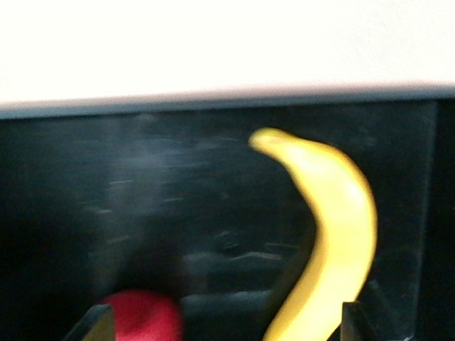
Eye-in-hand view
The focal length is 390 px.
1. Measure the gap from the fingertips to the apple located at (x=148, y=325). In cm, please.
12.4 centimetres
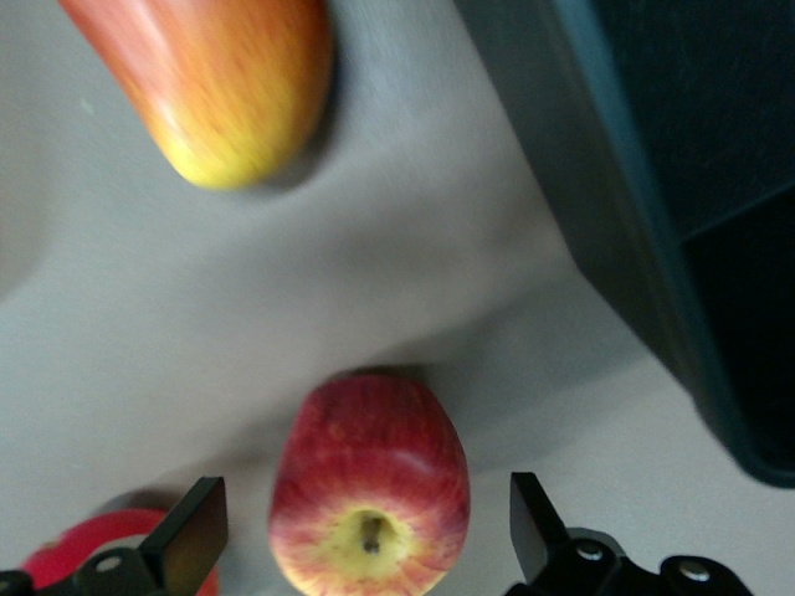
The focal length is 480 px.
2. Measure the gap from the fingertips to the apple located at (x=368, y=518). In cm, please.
1.9 centimetres
